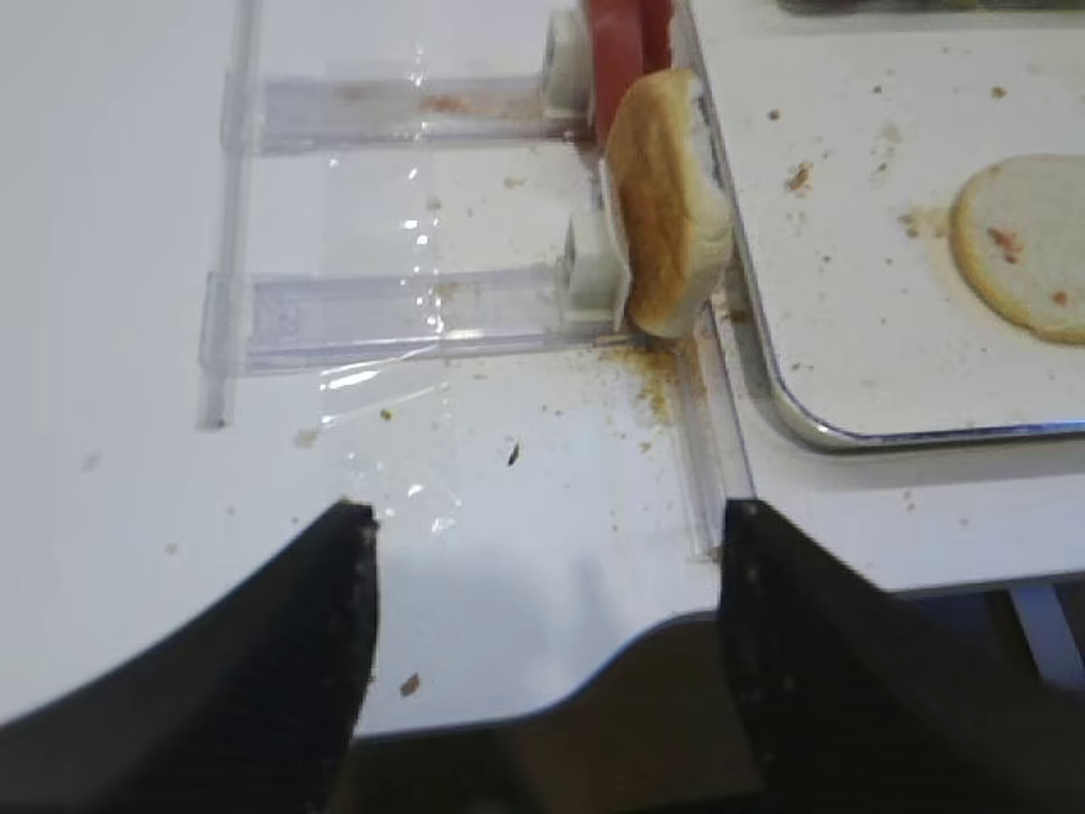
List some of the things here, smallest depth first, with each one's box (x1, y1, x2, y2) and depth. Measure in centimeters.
1. bread bun: [607, 70, 734, 337]; 25.6 cm
2. red plastic part: [588, 0, 671, 144]; 30.2 cm
3. round flat bread: [949, 156, 1085, 344]; 33.8 cm
4. white tray: [692, 0, 1085, 448]; 36.8 cm

